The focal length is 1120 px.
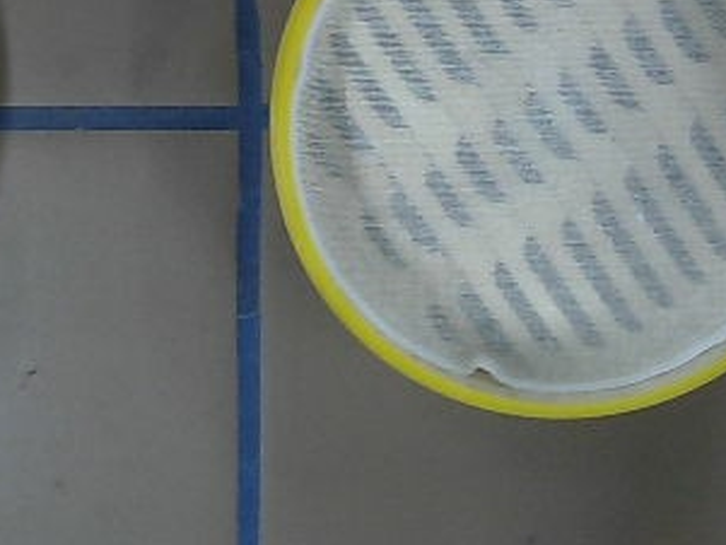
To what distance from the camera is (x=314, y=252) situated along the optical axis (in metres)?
0.441

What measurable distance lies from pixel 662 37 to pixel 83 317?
0.263m

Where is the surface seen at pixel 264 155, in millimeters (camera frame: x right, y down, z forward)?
(-42, -49, 469)

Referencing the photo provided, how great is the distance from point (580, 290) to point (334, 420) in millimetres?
119

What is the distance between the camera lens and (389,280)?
45.8 centimetres

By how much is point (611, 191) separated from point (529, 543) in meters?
0.163

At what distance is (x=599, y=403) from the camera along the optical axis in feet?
1.505

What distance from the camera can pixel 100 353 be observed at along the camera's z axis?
1.565 ft

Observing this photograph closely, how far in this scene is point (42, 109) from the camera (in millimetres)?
452

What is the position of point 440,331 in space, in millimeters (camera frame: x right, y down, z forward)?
(31, 24, 463)

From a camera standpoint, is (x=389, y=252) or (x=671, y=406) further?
(x=671, y=406)

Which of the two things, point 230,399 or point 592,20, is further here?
point 230,399

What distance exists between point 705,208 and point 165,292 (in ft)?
0.739

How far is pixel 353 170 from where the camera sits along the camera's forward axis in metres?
0.448

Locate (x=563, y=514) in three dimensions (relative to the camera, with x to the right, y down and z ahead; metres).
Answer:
(0.088, 0.107, 0.508)

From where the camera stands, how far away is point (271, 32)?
457mm

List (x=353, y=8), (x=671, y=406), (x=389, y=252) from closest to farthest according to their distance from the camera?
(x=353, y=8), (x=389, y=252), (x=671, y=406)

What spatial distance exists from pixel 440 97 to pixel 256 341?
0.130m

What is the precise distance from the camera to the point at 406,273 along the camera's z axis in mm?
460

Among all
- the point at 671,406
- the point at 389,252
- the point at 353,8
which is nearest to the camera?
the point at 353,8

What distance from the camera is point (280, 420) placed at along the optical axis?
49.0cm

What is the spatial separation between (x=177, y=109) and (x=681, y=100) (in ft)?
0.668

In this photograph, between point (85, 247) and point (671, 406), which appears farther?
point (671, 406)
